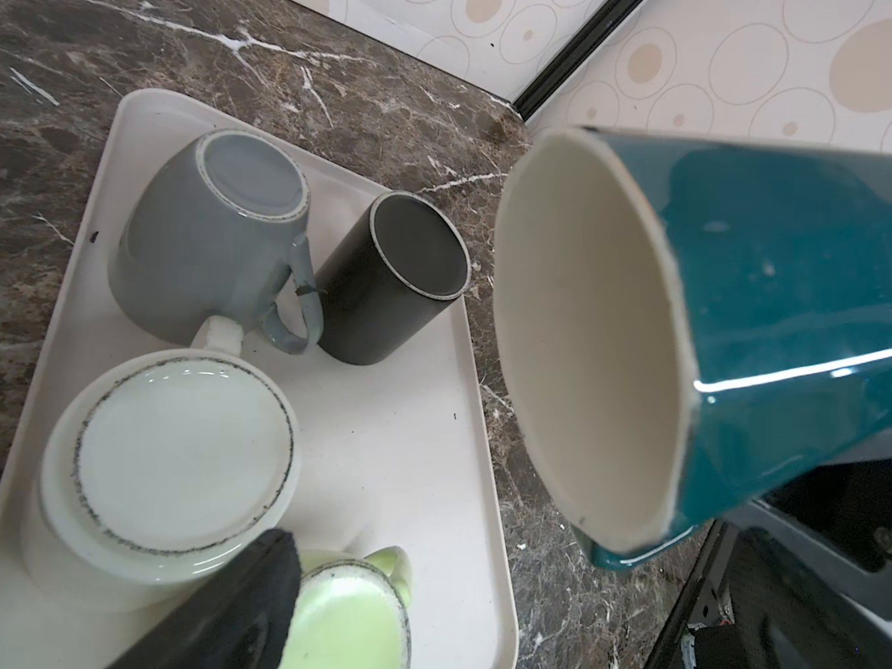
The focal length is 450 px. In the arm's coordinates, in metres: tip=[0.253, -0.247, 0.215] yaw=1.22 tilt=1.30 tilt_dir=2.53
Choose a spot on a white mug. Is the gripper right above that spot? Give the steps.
White mug: at (171, 463)
Where the gripper would land: (508, 560)
Offset right in the image: about -0.052 m
Offset up in the image: about 0.044 m
Image right, in the arm's axes = (cos(yaw), sin(yaw)) = (cos(1.22), sin(1.22)) = (0.344, 0.939)
Image up, in the arm's axes = (-sin(yaw), cos(yaw)) = (-0.939, 0.344)
Move = offset right * image right + offset up * image up = -0.052 * (0.344, 0.939) + 0.044 * (-0.939, 0.344) = (-0.059, -0.034) m
New position = tip + move = (0.253, -0.247) + (-0.059, -0.034) = (0.194, -0.281) m
Distance to move = sqrt((-0.059)^2 + (-0.034)^2) = 0.068 m
Lined up (within 0.02 m)? 0.068 >= 0.02, so no
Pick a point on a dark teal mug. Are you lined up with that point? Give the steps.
Dark teal mug: at (758, 339)
Where the gripper would land: (508, 560)
Offset right in the image: about -0.010 m, after correcting for the viewing angle (in raw pixels, the point is right of the landing spot)
Offset up in the image: about 0.015 m
Image right, in the arm's axes = (cos(yaw), sin(yaw)) = (cos(1.22), sin(1.22)) = (0.344, 0.939)
Image up, in the arm's axes = (-sin(yaw), cos(yaw)) = (-0.939, 0.344)
Move = offset right * image right + offset up * image up = -0.010 * (0.344, 0.939) + 0.015 * (-0.939, 0.344) = (-0.018, -0.004) m
New position = tip + move = (0.253, -0.247) + (-0.018, -0.004) = (0.235, -0.251) m
Distance to move = sqrt((-0.018)^2 + (-0.004)^2) = 0.018 m
Lined up (within 0.02 m)? 0.018 < 0.02, so yes
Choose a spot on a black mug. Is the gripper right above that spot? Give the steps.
Black mug: at (396, 270)
Where the gripper would land: (508, 560)
Offset right in the image: about 0.008 m, after correcting for the viewing angle (in raw pixels, the point is left of the landing spot)
Offset up in the image: about 0.166 m
Image right, in the arm's axes = (cos(yaw), sin(yaw)) = (cos(1.22), sin(1.22)) = (0.344, 0.939)
Image up, in the arm's axes = (-sin(yaw), cos(yaw)) = (-0.939, 0.344)
Move = offset right * image right + offset up * image up = 0.008 * (0.344, 0.939) + 0.166 * (-0.939, 0.344) = (-0.153, 0.065) m
New position = tip + move = (0.253, -0.247) + (-0.153, 0.065) = (0.100, -0.182) m
Distance to move = sqrt((-0.153)^2 + 0.065^2) = 0.166 m
Lined up (within 0.02 m)? 0.166 >= 0.02, so no
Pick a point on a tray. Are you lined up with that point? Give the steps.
Tray: at (396, 482)
Where the gripper would land: (508, 560)
Offset right in the image: about 0.085 m, after correcting for the viewing angle (in raw pixels, the point is left of the landing spot)
Offset up in the image: about 0.096 m
Image right, in the arm's axes = (cos(yaw), sin(yaw)) = (cos(1.22), sin(1.22)) = (0.344, 0.939)
Image up, in the arm's axes = (-sin(yaw), cos(yaw)) = (-0.939, 0.344)
Move = offset right * image right + offset up * image up = 0.085 * (0.344, 0.939) + 0.096 * (-0.939, 0.344) = (-0.061, 0.113) m
New position = tip + move = (0.253, -0.247) + (-0.061, 0.113) = (0.192, -0.134) m
Distance to move = sqrt((-0.061)^2 + 0.113^2) = 0.128 m
Lined up (within 0.02 m)? 0.128 >= 0.02, so no
